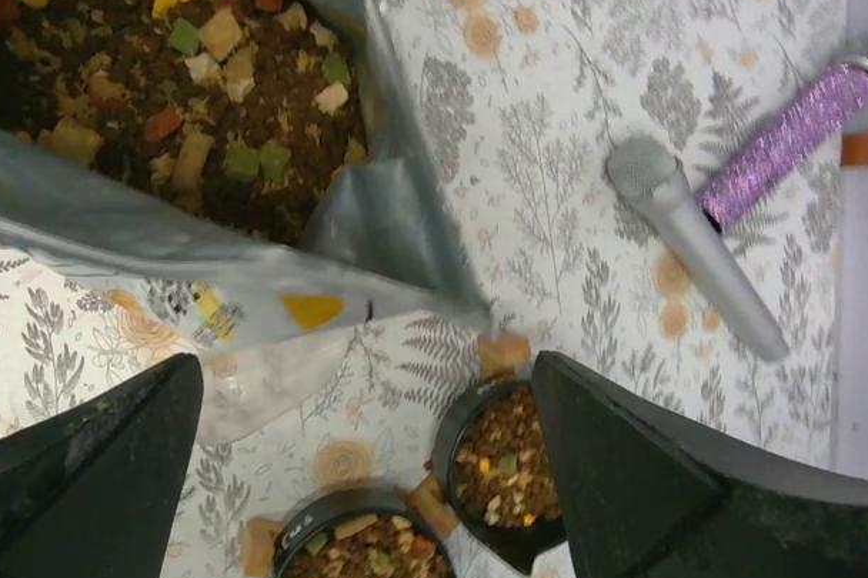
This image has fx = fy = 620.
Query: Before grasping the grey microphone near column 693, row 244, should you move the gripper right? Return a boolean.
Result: True
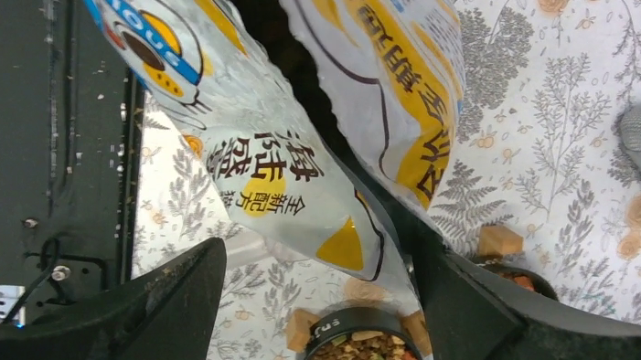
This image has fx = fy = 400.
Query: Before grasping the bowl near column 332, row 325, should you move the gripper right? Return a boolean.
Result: True
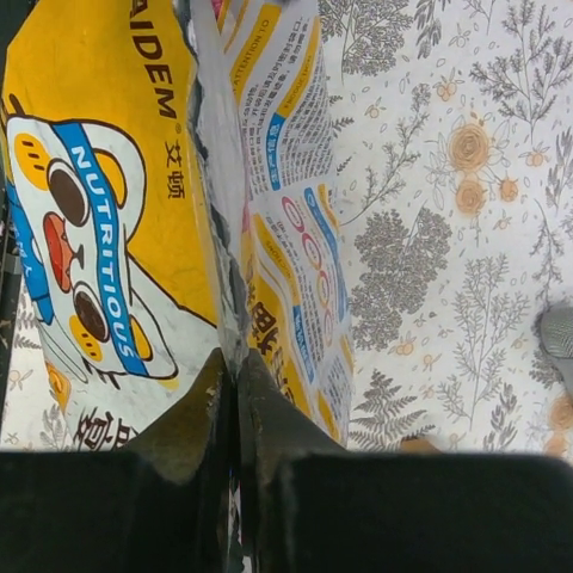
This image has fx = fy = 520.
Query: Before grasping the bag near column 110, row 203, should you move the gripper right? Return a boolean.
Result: False
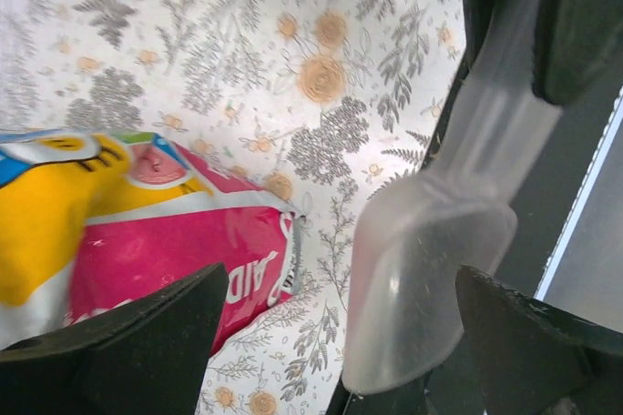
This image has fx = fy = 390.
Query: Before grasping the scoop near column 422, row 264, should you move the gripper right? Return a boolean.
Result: True
